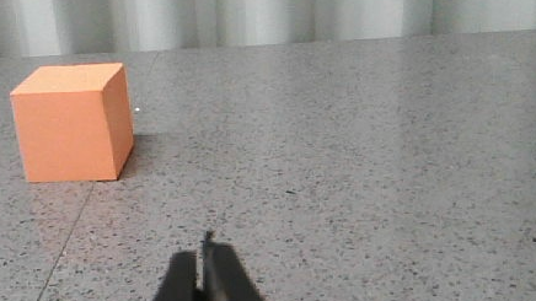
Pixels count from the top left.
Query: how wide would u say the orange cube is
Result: roughly 0.081 meters
